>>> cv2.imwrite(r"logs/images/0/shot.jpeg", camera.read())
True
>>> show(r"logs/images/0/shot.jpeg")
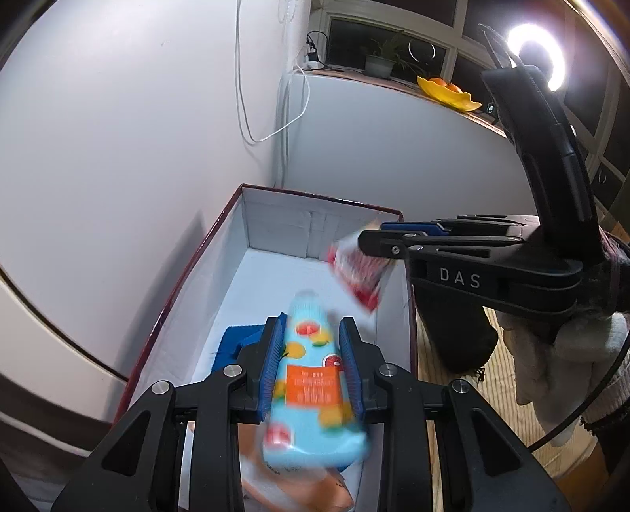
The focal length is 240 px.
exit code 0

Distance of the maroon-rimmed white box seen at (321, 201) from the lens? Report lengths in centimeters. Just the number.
26.2
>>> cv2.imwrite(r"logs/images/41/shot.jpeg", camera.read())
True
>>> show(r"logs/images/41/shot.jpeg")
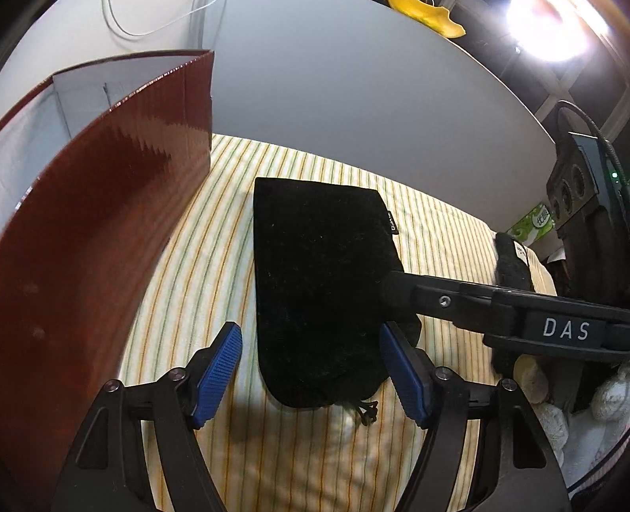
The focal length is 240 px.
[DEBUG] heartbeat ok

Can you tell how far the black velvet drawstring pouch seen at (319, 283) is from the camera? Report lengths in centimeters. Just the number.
13.2
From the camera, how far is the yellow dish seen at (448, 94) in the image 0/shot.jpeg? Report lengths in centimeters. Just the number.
47.0
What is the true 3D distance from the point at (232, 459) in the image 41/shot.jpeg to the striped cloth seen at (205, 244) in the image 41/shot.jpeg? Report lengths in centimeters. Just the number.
13.1
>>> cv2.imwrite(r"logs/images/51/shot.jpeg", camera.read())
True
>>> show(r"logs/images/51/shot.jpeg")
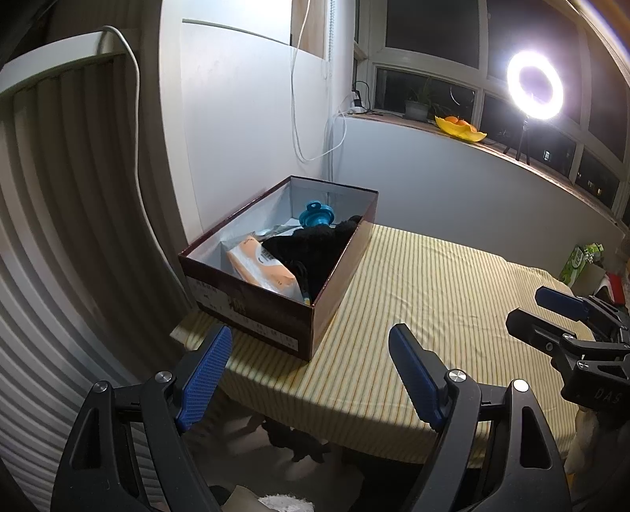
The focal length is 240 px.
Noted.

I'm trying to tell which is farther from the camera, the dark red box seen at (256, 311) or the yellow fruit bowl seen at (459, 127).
yellow fruit bowl
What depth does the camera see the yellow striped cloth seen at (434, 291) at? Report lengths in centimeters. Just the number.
37.0
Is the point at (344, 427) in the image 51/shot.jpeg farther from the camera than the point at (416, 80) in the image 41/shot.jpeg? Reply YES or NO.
NO
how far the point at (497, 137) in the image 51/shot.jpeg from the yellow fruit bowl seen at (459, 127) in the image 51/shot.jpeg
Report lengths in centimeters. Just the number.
85.3
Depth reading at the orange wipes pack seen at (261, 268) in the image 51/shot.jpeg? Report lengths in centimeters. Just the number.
27.3
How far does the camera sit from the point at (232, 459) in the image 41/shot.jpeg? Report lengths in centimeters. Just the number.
8.9
